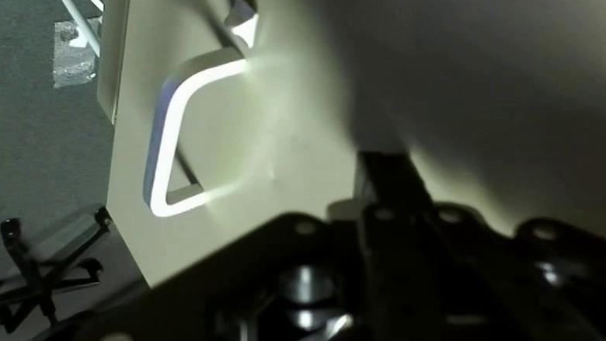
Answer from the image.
From the viewpoint of this photo, the spot at 12,60 is 1624 millimetres away.
Measured in 3D, the distance from the spot at 455,314 to the spot at 284,139 is 126 millimetres.
Between the spot at 166,304 and the spot at 484,271, the distance is 55 millimetres.
The depth of the spot at 166,304 is 95 millimetres.
The distance of the spot at 12,60 from the spot at 15,295 is about 1217 millimetres.
